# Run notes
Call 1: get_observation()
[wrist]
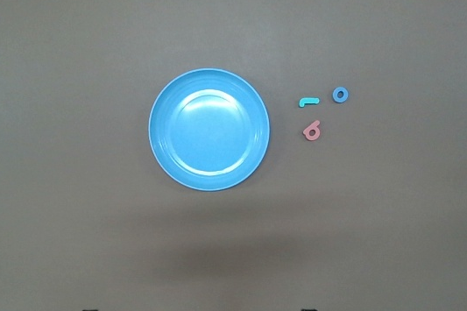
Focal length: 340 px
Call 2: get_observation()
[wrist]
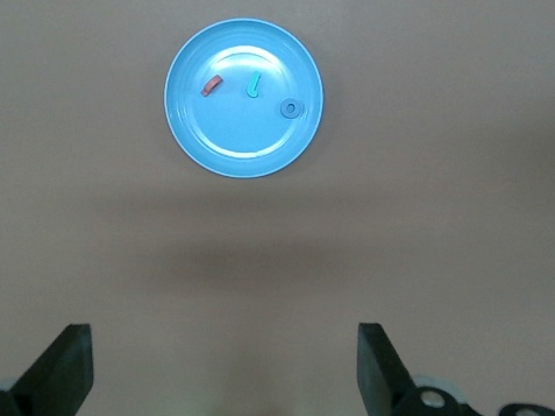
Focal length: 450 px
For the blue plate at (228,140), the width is 20 cm.
